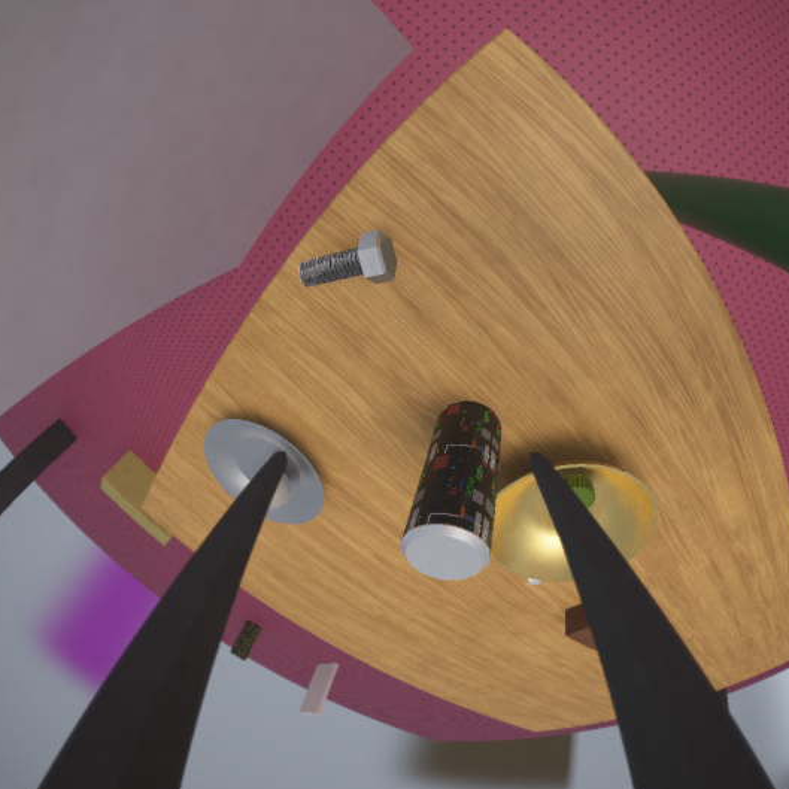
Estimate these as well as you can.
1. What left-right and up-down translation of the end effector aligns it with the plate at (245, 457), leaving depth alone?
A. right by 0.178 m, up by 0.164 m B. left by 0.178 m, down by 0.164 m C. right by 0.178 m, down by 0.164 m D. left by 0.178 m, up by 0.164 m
B
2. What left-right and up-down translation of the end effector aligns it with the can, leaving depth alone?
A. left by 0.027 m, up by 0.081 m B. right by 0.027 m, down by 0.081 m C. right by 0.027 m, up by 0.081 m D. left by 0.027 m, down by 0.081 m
B
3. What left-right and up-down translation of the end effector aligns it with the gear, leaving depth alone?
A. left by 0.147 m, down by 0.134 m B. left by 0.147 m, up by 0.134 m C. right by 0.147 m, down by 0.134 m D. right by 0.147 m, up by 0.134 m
C
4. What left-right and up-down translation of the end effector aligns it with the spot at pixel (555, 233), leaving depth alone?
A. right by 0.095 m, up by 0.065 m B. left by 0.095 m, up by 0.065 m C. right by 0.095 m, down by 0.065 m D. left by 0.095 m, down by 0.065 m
A
